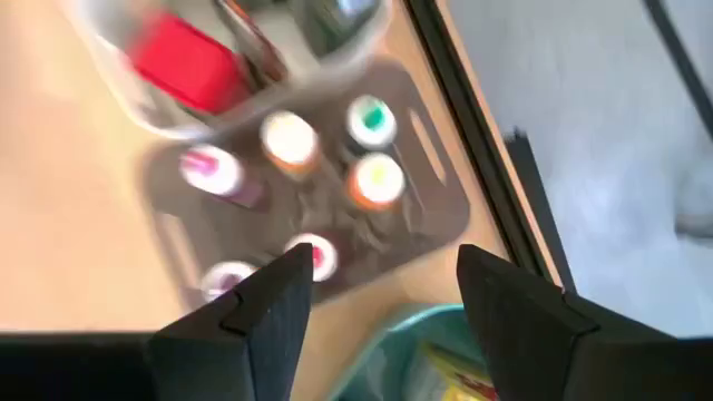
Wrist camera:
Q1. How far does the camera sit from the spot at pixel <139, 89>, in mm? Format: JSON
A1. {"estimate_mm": 251}

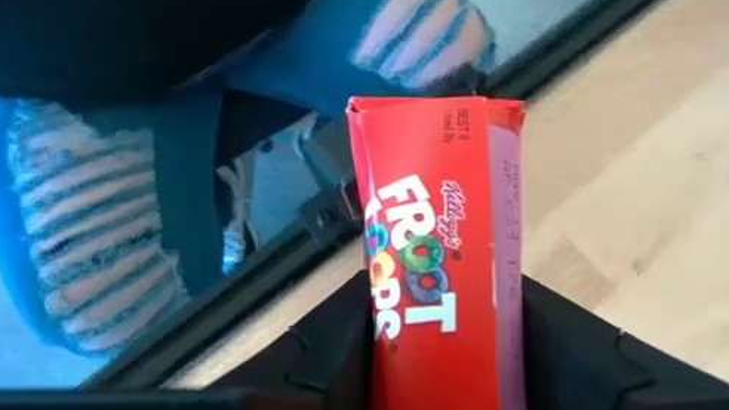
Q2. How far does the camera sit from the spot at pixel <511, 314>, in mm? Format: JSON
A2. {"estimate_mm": 83}

